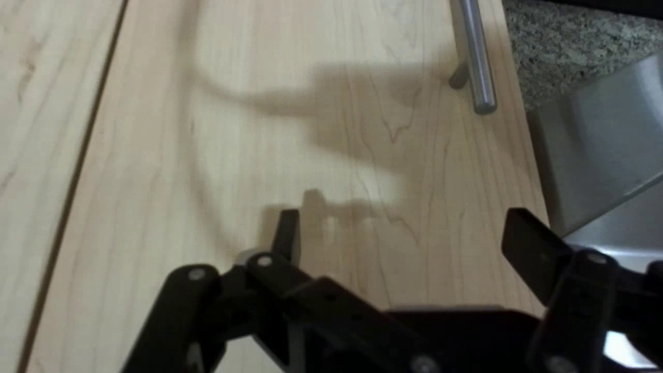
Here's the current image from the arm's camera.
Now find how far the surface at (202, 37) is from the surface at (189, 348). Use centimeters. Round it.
20 cm

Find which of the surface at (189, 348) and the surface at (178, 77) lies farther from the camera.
the surface at (178, 77)

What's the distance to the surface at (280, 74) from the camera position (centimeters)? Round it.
22 cm

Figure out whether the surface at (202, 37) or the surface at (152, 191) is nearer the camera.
the surface at (152, 191)

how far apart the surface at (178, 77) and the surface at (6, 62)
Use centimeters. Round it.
9 cm

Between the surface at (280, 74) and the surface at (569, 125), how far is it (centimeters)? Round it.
17 cm

